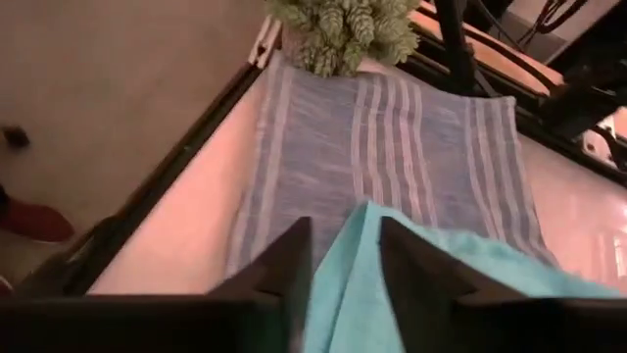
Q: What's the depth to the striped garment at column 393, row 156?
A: I'd say 28.0 cm.
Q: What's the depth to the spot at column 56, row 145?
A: I'd say 99.4 cm.
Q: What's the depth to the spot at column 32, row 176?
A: I'd say 93.4 cm.
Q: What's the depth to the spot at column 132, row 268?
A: I'd say 22.7 cm.
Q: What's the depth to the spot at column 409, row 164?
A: I'd say 28.1 cm.
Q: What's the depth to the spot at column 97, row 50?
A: I'd say 118.9 cm.
